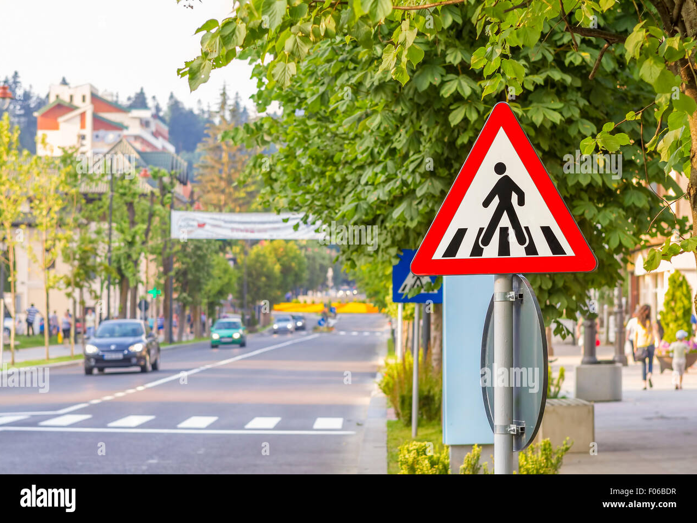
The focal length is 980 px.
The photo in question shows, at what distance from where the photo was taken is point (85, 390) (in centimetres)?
2244

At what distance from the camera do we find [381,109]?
8.30 metres

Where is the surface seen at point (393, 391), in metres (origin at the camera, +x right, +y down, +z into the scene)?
(0.72, 2.10, 15.79)

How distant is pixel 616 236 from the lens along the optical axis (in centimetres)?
838

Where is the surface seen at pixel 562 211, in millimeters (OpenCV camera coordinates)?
(857, -201, 3930)

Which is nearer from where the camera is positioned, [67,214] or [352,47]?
[352,47]

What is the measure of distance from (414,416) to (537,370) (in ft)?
32.0

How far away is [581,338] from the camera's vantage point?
161 feet

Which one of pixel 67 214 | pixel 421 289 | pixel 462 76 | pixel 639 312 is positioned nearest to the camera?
pixel 462 76

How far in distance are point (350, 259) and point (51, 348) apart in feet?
130

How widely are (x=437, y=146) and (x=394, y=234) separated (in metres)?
1.52

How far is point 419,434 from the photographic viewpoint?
13461 mm

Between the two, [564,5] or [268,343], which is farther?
[268,343]

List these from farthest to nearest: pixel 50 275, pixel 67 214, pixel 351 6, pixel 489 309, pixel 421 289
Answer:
pixel 67 214, pixel 50 275, pixel 421 289, pixel 489 309, pixel 351 6

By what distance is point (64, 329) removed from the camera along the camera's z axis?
5256 centimetres

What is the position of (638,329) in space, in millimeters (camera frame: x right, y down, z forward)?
(7321, 1703, 24721)

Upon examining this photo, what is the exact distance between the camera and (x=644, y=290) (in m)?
44.4

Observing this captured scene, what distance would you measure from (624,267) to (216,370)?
847 inches

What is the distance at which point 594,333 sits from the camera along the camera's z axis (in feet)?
67.4

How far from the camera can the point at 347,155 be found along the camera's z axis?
1012 cm

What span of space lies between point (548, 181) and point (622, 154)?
5.26 m

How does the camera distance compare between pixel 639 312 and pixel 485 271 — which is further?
pixel 639 312

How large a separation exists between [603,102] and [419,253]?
5419 mm
